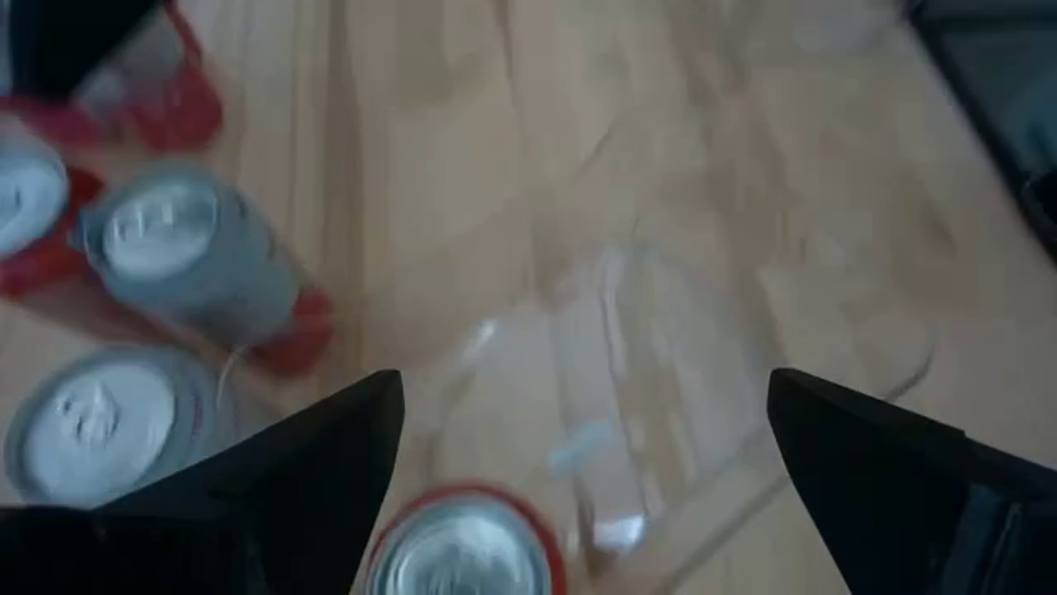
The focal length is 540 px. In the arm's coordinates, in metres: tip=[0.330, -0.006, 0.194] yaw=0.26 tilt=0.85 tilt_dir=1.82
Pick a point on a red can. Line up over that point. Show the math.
Red can: at (50, 280)
Where the gripper would land: (548, 518)
Error right in the image ≈ -0.209 m
Error up in the image ≈ 0.077 m
Image right, in the arm's axes = (cos(yaw), sin(yaw)) = (cos(0.26), sin(0.26)) = (0.966, 0.257)
Image up, in the arm's axes = (-sin(yaw), cos(yaw)) = (-0.257, 0.966)
Move = error right · image right + error up · image up = -0.209 · (0.966, 0.257) + 0.077 · (-0.257, 0.966) = (-0.222, 0.021) m
Goal = tip + move = (0.330, -0.006) + (-0.222, 0.021) = (0.108, 0.015) m
Distance to move = √((-0.222)² + 0.021²) = 0.223 m
Lined up already (within 0.02 m)? 0.223 ≥ 0.02, so no
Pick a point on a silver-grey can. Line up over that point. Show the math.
Silver-grey can: at (126, 418)
Where the gripper would land: (548, 518)
Error right in the image ≈ -0.149 m
Error up in the image ≈ 0.016 m
Image right, in the arm's axes = (cos(yaw), sin(yaw)) = (cos(0.26), sin(0.26)) = (0.966, 0.257)
Image up, in the arm's axes = (-sin(yaw), cos(yaw)) = (-0.257, 0.966)
Move = error right · image right + error up · image up = -0.149 · (0.966, 0.257) + 0.016 · (-0.257, 0.966) = (-0.148, -0.023) m
Goal = tip + move = (0.330, -0.006) + (-0.148, -0.023) = (0.182, -0.029) m
Distance to move = √((-0.148)² + (-0.023)²) = 0.150 m
Lined up already (within 0.02 m)? 0.150 ≥ 0.02, so no
